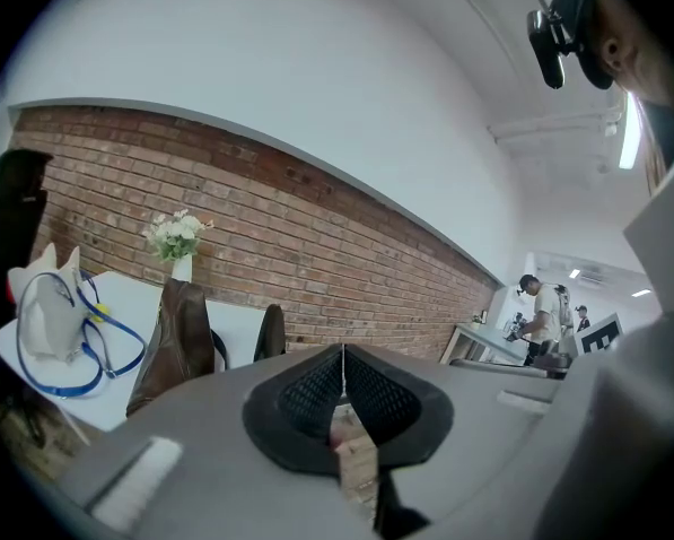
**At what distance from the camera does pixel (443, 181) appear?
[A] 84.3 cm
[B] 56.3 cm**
[A] 84.3 cm

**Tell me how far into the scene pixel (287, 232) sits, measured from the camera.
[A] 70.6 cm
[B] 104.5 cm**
[A] 70.6 cm

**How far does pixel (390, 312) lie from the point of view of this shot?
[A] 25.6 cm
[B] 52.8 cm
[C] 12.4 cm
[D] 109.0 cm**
[D] 109.0 cm

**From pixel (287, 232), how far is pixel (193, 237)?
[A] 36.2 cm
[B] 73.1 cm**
[A] 36.2 cm

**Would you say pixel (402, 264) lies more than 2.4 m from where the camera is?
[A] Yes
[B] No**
[B] No

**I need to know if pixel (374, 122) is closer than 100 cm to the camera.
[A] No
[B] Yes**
[B] Yes

